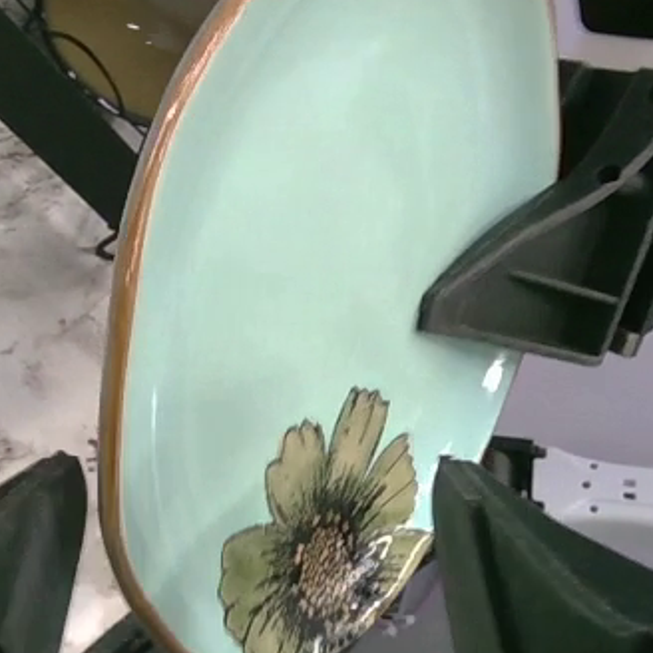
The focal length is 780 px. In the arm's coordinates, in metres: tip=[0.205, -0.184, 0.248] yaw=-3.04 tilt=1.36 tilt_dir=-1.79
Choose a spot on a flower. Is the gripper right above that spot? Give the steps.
Flower: pixel (311, 576)
Where the gripper would land: (193, 485)
Offset right in the image: about 0.061 m
Offset up in the image: about -0.013 m
Image right, in the arm's axes = (cos(yaw), sin(yaw)) = (cos(-3.04), sin(-3.04)) = (-0.995, -0.101)
Image up, in the arm's axes = (-sin(yaw), cos(yaw)) = (0.101, -0.995)
Move = offset right * image right + offset up * image up = 0.061 * (-0.995, -0.101) + (-0.013) * (0.101, -0.995) = (-0.062, 0.007) m
New position = tip + move = (0.205, -0.184) + (-0.062, 0.007) = (0.143, -0.177) m
Distance to move = sqrt((-0.062)^2 + 0.007^2) = 0.062 m
Lined up (within 0.02 m)? 0.062 >= 0.02, so no
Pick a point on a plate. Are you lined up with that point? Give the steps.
Plate: pixel (359, 110)
Where the gripper would land: (193, 485)
Offset right in the image: about 0.015 m
Offset up in the image: about 0.085 m
Image right, in the arm's axes = (cos(yaw), sin(yaw)) = (cos(-3.04), sin(-3.04)) = (-0.995, -0.101)
Image up, in the arm's axes = (-sin(yaw), cos(yaw)) = (0.101, -0.995)
Move = offset right * image right + offset up * image up = 0.015 * (-0.995, -0.101) + 0.085 * (0.101, -0.995) = (-0.006, -0.086) m
New position = tip + move = (0.205, -0.184) + (-0.006, -0.086) = (0.199, -0.270) m
Distance to move = sqrt((-0.006)^2 + (-0.086)^2) = 0.086 m
Lined up (within 0.02 m)? 0.086 >= 0.02, so no
